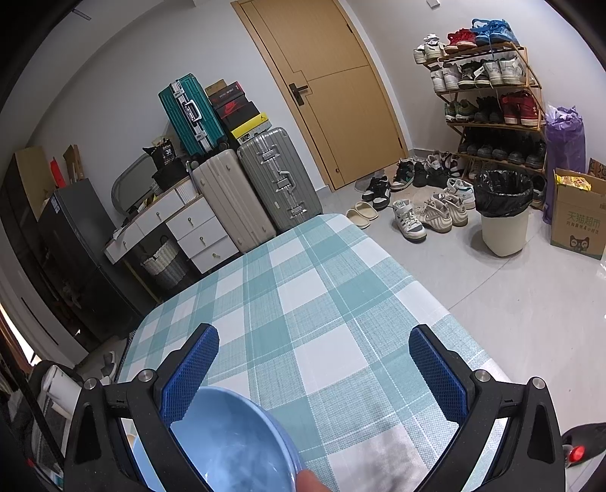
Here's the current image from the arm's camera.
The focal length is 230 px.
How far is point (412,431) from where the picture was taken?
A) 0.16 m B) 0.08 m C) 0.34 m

A

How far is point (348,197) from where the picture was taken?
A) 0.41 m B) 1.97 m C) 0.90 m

B

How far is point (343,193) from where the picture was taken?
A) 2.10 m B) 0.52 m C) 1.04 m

A

